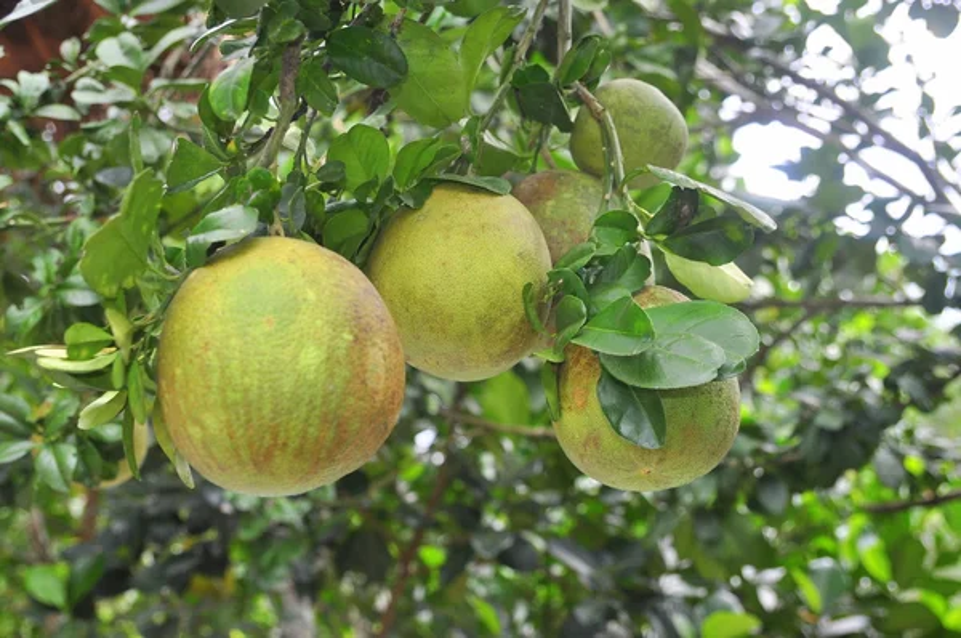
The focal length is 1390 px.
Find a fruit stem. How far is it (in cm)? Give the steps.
Position in the image: (614, 169)
Edges: (579, 82), (652, 284)
Apparent span = √((652 - 579)² + (284 - 82)²) = 215 px
True span ≈ 16.0 cm
Depth = focal length × true span / apparent span = 1390 × 16.0 / 215 = 103.4 cm
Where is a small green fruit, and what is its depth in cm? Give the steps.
Position in the image: (683, 415)
Edges: (561, 411), (734, 436)
Apparent span = √((734 - 561)² + (436 - 411)²) = 175 px
True span ≈ 11.6 cm
Depth = focal length × true span / apparent span = 1390 × 11.6 / 175 = 92.1 cm
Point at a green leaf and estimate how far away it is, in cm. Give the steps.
Position in the image: (124, 239)
Edges: (98, 292), (154, 177)
Apparent span = √((154 - 98)² + (292 - 177)²) = 128 px
True span ≈ 7.7 cm
Depth = focal length × true span / apparent span = 1390 × 7.7 / 128 = 83.6 cm
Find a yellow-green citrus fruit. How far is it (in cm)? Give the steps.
Position in the image: (279, 369)
Edges: (276, 494), (279, 238)
Apparent span = √((279 - 276)² + (494 - 238)²) = 256 px
True span ≈ 15.0 cm
Depth = focal length × true span / apparent span = 1390 × 15.0 / 256 = 81.4 cm
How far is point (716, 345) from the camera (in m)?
0.866
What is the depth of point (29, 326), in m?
1.248
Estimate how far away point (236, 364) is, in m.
0.797
